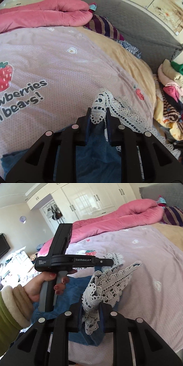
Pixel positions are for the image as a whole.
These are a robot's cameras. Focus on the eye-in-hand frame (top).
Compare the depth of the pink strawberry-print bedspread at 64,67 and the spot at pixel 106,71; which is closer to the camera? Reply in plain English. The pink strawberry-print bedspread at 64,67.
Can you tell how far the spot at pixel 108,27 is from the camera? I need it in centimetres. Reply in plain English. Looks like 68.2 cm.
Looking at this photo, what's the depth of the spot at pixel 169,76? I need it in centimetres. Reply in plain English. Somewhere near 55.8 cm.
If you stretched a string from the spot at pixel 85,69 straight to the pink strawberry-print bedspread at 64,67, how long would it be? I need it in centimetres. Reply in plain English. approx 6.5 cm
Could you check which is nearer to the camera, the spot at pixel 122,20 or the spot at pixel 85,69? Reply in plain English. Looks like the spot at pixel 85,69.
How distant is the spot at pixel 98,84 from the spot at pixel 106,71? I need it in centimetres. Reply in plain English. My estimate is 8.0 cm.
